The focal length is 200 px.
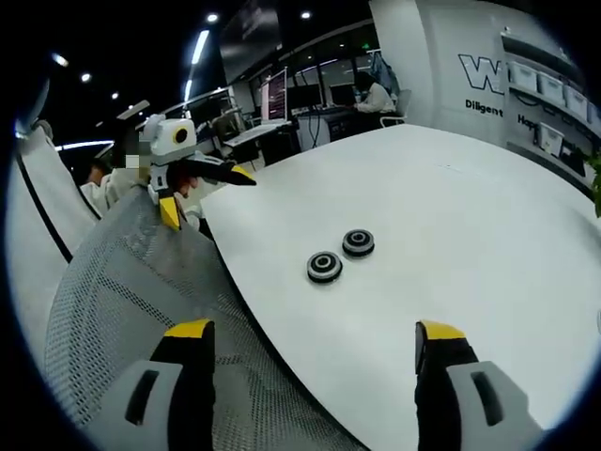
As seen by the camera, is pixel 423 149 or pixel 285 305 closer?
pixel 285 305

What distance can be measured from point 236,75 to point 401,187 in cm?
93.6

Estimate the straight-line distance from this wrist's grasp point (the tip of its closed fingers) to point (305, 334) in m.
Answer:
0.077

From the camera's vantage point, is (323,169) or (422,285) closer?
(422,285)

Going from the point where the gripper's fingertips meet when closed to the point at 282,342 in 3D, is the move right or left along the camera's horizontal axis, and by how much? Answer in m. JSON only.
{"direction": "left", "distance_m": 0.032}

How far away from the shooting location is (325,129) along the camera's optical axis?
205.1cm

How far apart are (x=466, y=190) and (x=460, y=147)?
1.416ft

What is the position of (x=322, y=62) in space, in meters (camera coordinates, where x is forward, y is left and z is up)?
(2.950, -0.269, 3.412)

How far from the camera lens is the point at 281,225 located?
1.150 feet

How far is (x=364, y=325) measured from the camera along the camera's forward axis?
0.181 meters

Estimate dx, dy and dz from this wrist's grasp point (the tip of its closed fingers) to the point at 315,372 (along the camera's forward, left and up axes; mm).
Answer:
(26, -2, -70)

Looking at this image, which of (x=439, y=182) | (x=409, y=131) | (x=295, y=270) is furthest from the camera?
(x=409, y=131)

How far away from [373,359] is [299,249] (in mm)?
185

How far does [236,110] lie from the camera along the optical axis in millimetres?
3320

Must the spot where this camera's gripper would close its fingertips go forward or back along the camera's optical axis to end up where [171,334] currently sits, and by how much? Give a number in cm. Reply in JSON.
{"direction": "back", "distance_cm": 4.8}

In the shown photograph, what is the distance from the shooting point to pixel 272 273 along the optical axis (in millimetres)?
264

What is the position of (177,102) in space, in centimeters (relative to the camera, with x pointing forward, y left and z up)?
(312.0, 306.1, 297.0)

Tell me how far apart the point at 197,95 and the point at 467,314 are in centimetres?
524.5

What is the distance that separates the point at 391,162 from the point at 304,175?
0.246 meters

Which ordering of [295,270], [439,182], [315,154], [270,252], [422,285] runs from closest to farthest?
1. [422,285]
2. [295,270]
3. [270,252]
4. [439,182]
5. [315,154]

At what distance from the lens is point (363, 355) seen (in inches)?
6.14

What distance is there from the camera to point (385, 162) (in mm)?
505

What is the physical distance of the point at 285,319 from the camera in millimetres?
205

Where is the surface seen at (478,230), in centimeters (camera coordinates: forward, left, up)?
(23.9, -27.7, 0.1)

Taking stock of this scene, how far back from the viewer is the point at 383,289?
210 millimetres

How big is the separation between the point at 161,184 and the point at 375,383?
0.346m
